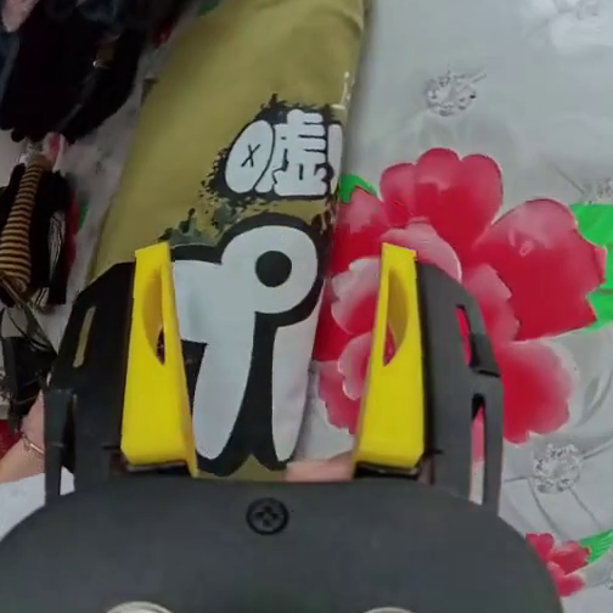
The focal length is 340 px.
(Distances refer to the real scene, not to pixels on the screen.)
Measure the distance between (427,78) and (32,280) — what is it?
86.1cm

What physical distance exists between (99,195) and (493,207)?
0.661m

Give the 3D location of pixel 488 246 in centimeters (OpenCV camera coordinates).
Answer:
(11.0, -3.2, 19.0)

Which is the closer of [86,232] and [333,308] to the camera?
[333,308]

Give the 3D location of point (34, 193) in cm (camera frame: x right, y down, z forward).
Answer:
(-62.5, -24.1, 59.5)

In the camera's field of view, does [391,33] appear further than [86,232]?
No

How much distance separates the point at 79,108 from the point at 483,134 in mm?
770

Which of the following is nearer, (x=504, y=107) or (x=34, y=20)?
(x=504, y=107)

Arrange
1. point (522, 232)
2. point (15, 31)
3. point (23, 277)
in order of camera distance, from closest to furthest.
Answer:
point (522, 232), point (15, 31), point (23, 277)

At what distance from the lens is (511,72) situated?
0.575ft

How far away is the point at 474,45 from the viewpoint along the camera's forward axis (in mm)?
185

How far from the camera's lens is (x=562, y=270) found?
0.539ft

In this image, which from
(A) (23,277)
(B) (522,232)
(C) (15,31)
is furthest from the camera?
(A) (23,277)

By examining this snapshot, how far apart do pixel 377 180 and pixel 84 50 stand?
1.921ft

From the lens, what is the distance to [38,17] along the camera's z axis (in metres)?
0.285

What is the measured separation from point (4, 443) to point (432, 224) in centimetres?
244.6

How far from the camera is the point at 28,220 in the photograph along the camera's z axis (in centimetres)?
58.3

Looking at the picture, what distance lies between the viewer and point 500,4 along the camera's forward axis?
0.545ft

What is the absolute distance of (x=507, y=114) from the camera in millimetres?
182

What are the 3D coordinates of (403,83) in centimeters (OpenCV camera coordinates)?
(7.9, -16.4, 21.9)

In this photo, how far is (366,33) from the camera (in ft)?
0.752

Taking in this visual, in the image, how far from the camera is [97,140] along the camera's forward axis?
580 millimetres

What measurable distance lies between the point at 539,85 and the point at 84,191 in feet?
2.602
